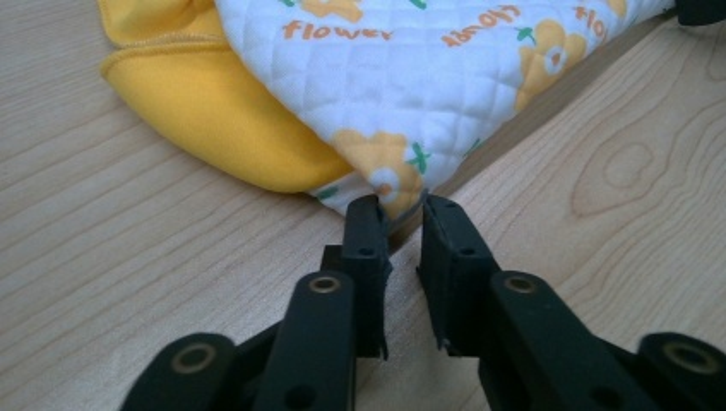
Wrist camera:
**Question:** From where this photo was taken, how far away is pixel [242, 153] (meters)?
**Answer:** Its depth is about 0.113m.

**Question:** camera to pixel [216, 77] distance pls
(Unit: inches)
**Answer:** Looks like 4.3in.

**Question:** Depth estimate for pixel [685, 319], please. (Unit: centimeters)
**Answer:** The depth is 11.1cm.

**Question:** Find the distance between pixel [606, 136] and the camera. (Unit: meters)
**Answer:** About 0.139m from the camera.

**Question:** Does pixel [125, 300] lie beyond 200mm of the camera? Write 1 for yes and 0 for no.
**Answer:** 0

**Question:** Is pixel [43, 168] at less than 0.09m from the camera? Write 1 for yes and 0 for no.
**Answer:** 0

